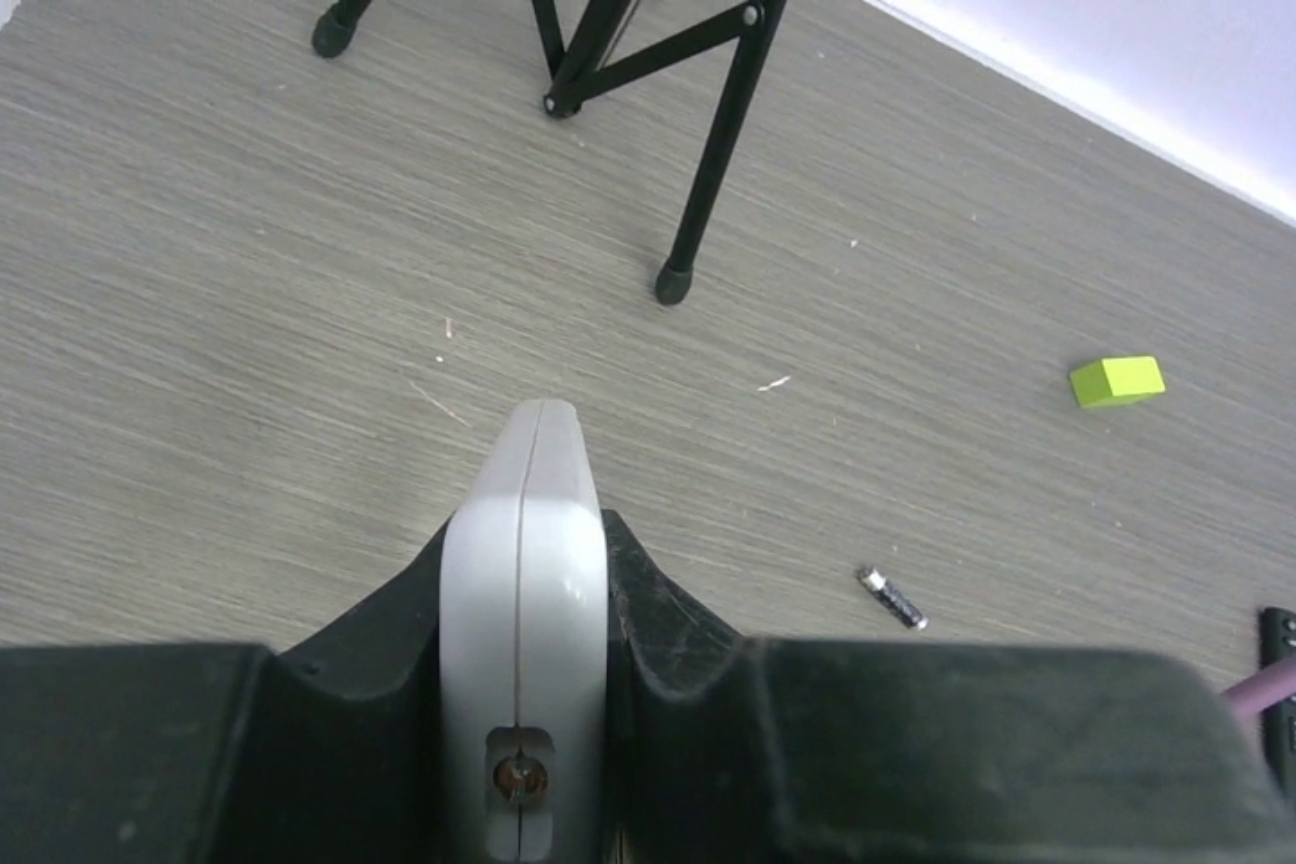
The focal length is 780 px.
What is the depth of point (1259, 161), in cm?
63.6
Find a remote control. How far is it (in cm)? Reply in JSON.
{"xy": [1284, 629], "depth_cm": 49.4}
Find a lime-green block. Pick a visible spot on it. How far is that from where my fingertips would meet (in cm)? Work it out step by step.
Where the fingertips would meet: pixel (528, 530), depth: about 14.9 cm
Lime-green block: pixel (1120, 378), depth: about 49.4 cm
Ahead = object depth - fingertip depth = 49.4 - 14.9 = 34.5 cm
Right of the fingertips: about 37.3 cm
Down from the fingertips: about -5.4 cm
Distance = sqrt(ahead^2 + right^2 + down^2) = sqrt(34.5^2 + 37.3^2 + (-5.4)^2) = 51.1 cm
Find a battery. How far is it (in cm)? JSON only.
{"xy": [872, 576], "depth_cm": 41.6}
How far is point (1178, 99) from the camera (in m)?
0.608
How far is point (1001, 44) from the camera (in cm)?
59.3
